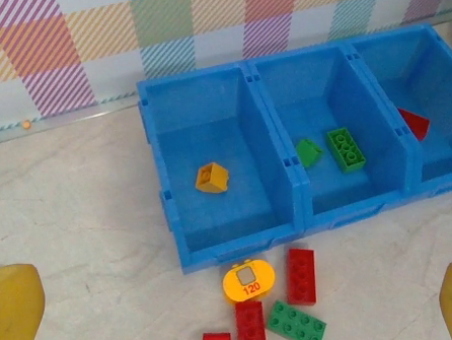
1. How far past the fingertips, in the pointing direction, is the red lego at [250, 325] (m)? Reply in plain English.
Counting only the direction the gripper points, the red lego at [250, 325] is ahead of the jaw tips by 0.242 metres.
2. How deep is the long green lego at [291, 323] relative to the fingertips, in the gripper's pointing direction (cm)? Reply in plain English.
The axial distance from the jaws to the long green lego at [291, 323] is 24.7 centimetres.
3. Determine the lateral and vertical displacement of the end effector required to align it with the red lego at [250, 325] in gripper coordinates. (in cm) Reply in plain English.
In the gripper's own frame, pointing the fingers straight at the red lego at [250, 325] calls for a shift of 1.5 centimetres to the right and 32.1 centimetres down.
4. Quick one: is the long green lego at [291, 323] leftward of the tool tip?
No
